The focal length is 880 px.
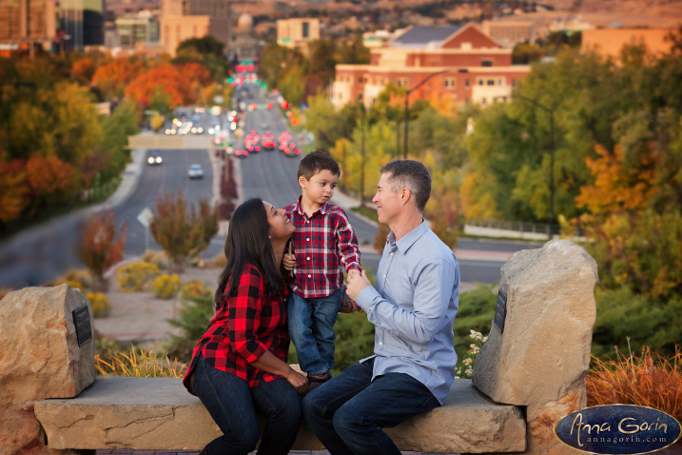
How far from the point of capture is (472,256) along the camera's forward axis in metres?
34.9

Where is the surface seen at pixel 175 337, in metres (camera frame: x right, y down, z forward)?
(-2.47, 1.64, 13.21)

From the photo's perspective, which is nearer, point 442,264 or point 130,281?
point 442,264

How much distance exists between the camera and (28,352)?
477 centimetres

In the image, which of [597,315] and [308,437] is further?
[597,315]

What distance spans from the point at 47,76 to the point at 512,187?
31687 millimetres

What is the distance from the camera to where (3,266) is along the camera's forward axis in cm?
3951

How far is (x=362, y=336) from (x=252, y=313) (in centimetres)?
583

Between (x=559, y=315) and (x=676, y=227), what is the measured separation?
1287 cm

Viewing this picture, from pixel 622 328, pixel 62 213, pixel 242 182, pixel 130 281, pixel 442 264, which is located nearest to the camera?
pixel 442 264

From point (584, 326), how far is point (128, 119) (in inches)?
2997

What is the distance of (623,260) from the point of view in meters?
17.1

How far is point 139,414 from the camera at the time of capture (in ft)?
15.8

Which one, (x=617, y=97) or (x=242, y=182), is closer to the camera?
(x=617, y=97)

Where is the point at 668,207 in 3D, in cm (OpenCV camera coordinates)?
(1297, -77, 3502)

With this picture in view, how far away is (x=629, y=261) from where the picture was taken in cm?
1706

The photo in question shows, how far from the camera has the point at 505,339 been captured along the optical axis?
4738mm

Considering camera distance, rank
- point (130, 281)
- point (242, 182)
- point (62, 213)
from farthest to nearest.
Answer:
point (242, 182) > point (62, 213) > point (130, 281)

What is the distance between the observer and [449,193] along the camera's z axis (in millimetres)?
57652

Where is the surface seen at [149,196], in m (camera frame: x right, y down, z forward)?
(-14.39, -2.33, 66.51)

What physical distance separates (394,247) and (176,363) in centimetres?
370

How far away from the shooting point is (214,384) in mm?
4625

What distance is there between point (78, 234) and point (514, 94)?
27990mm
